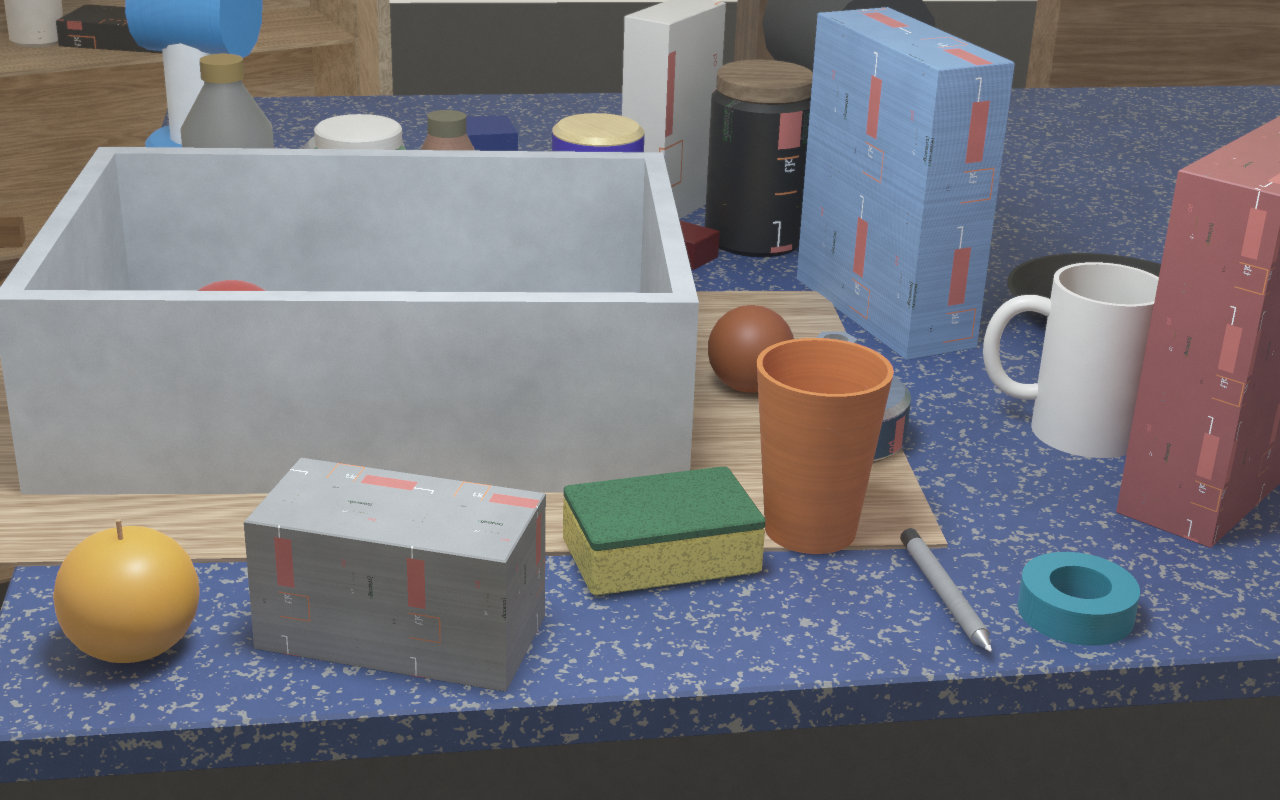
Q: Find the depth of the ball at <744, 344>. Tell me briefly.
A: Roughly 107.2 cm.
Q: Okay, how far behind the box at <398, 572> does the jar at <758, 156> sit? Answer in a sentence.
A: My estimate is 49.0 cm.
Q: Need depth of the sponge at <662, 530> from the camera. Tell me briefly.
A: 88.1 cm from the camera.
Q: If I'm looking through this camera, how far away is the spot at <963, 354>? Answer in a sentence.
A: The depth is 117.7 cm.
Q: What's the z-distance of the spot at <98, 178> from the camera? Tell me briefly.
A: 108.2 cm, roughly.
Q: When you look at this photo, can you tell me which of the two, the spot at <820, 377> or the spot at <289, 203>, is positioned farther away from the camera that took it? Answer in a sentence.
A: My answer is the spot at <289, 203>.
Q: Give me the range from the camera to the spot at <230, 182>. Answer in a sentence.
A: Its depth is about 114.1 cm.
